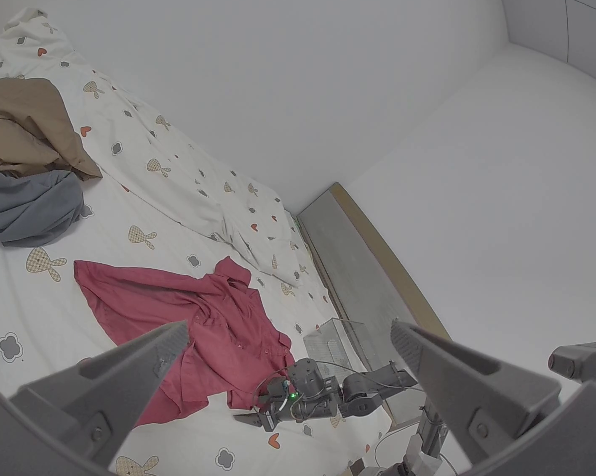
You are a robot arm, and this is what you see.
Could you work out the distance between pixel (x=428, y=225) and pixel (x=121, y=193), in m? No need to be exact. 1.5m.
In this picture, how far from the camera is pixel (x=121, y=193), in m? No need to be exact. 0.5m.
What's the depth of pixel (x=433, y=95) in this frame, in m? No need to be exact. 1.3m.
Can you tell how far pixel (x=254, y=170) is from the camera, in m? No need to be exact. 1.3m.
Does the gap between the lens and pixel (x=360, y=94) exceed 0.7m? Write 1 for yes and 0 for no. 1
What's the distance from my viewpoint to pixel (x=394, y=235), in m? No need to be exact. 1.3m.
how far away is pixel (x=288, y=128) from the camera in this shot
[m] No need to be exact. 1.1m.
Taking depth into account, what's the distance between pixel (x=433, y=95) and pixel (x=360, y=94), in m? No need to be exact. 0.7m.
